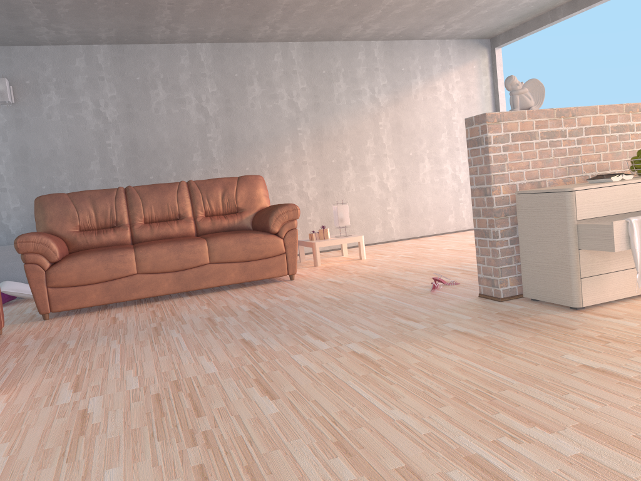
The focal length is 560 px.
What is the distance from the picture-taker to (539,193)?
2.88 metres

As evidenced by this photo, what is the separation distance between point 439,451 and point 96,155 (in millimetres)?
5234

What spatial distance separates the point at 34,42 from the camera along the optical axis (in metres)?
5.44

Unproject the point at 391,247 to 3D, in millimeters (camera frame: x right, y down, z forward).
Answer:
(823, 76, 6427)

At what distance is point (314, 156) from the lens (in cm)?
657

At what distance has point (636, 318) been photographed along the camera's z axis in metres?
2.53

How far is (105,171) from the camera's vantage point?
5.80 m

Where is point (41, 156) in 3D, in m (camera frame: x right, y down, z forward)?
(-2.81, -0.84, 5.60)

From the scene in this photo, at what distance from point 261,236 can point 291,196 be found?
194 centimetres

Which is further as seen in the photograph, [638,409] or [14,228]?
[14,228]

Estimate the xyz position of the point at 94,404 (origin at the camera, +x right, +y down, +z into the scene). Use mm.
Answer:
(-881, 639, 2166)

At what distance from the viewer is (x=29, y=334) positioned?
145 inches

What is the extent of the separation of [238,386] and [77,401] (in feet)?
2.15

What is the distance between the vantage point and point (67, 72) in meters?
5.64

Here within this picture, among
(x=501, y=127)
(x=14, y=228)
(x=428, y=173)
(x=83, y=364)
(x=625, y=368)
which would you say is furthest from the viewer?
(x=428, y=173)

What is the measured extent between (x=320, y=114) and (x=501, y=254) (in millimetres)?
3917

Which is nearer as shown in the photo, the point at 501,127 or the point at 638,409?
the point at 638,409

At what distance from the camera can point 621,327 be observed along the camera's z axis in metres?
2.42

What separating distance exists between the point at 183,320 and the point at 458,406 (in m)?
2.22

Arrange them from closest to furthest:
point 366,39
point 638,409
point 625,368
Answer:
point 638,409, point 625,368, point 366,39

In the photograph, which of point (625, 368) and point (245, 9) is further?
point (245, 9)

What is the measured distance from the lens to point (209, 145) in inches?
242

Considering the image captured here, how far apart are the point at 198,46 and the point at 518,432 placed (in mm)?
5559
